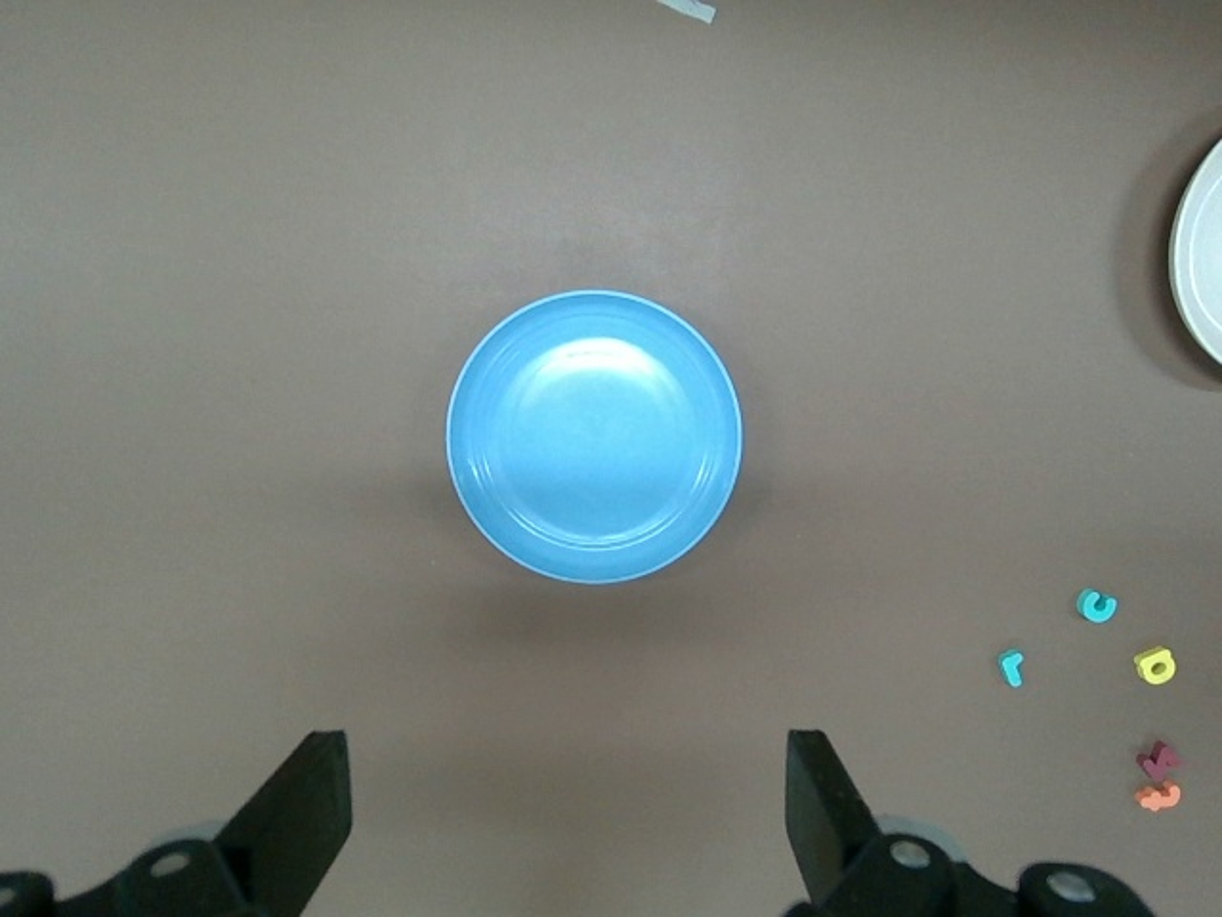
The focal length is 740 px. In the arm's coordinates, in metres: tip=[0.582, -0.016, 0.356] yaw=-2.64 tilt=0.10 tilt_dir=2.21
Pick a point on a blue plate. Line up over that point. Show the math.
Blue plate: pixel (596, 425)
Spot straight below the gripper: (594, 460)
Error right in the image ≈ 0.002 m
Error up in the image ≈ 0.024 m
Image right, in the arm's axes = (cos(yaw), sin(yaw)) = (cos(-2.64), sin(-2.64)) = (-0.877, -0.481)
Image up, in the arm's axes = (-sin(yaw), cos(yaw)) = (0.481, -0.877)
Move = error right · image right + error up · image up = 0.002 · (-0.877, -0.481) + 0.024 · (0.481, -0.877) = (0.010, -0.022) m
Goal = tip + move = (0.582, -0.016) + (0.010, -0.022) = (0.592, -0.038) m
Distance to move = √(0.010² + (-0.022)²) = 0.024 m
Already lined up (within 0.02 m)? 0.024 ≥ 0.02, so no
